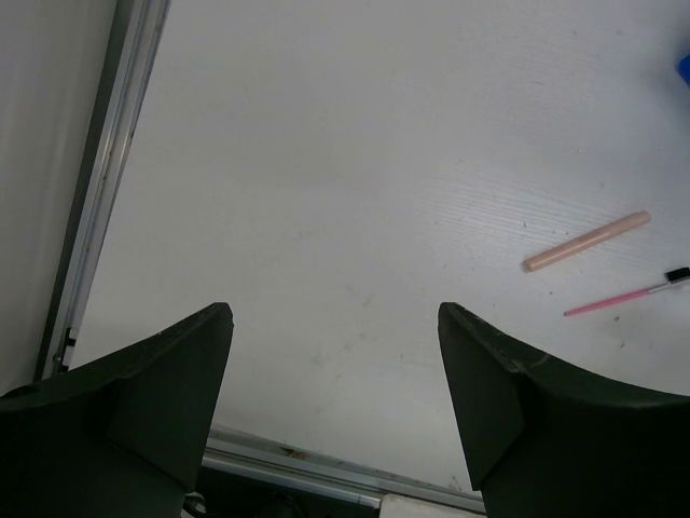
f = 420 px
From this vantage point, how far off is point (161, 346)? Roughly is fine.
approximately 4 in
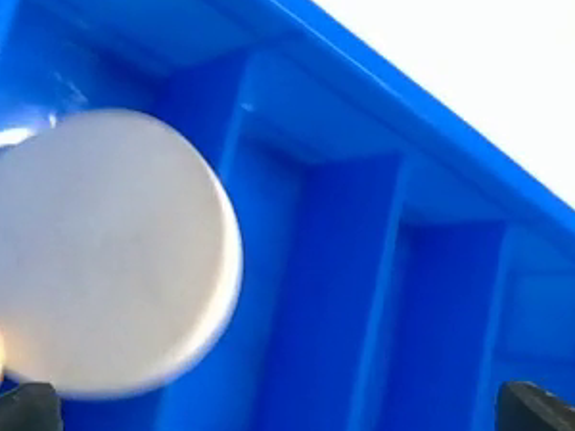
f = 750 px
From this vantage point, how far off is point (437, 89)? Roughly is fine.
approximately 17 in
